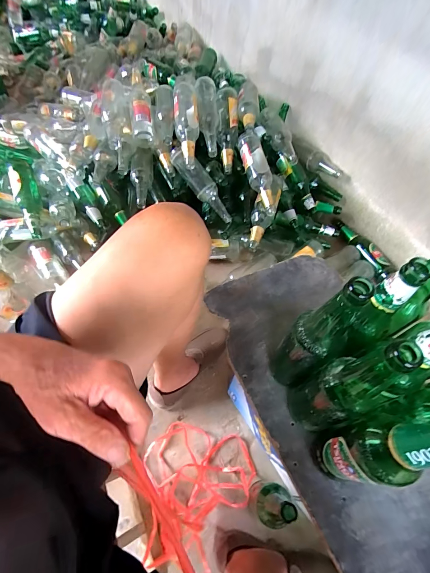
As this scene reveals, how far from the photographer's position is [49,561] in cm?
23.1

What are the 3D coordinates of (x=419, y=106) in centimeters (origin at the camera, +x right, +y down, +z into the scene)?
(51.6, -45.1, 76.3)

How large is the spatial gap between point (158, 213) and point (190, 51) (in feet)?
4.531

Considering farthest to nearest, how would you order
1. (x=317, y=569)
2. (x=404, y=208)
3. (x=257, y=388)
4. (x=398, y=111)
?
(x=404, y=208) > (x=398, y=111) > (x=317, y=569) > (x=257, y=388)

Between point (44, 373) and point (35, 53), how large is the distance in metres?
2.503

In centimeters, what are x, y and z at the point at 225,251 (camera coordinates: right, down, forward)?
(3.5, -11.5, 101.9)

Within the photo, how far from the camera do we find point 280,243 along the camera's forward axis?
1.010 metres

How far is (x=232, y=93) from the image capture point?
3.322 ft

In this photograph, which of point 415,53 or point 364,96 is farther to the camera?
point 364,96

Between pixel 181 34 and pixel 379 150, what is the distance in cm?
109.4

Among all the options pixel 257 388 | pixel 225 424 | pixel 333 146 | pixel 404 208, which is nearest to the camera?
pixel 257 388

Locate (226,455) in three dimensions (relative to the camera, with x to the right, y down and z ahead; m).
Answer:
(0.026, 0.405, 0.692)

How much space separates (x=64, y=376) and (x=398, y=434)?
31.1 centimetres

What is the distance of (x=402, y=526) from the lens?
39.8cm

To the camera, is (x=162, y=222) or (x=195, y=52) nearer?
(x=162, y=222)

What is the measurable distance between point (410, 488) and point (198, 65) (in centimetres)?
156.3

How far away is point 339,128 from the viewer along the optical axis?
998 millimetres

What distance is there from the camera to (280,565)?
1.691ft

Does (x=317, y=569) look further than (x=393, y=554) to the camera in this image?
Yes

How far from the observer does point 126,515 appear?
2.044 feet

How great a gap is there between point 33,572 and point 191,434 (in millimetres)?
518

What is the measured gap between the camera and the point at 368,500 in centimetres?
40.7

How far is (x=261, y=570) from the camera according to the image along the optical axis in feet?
1.628
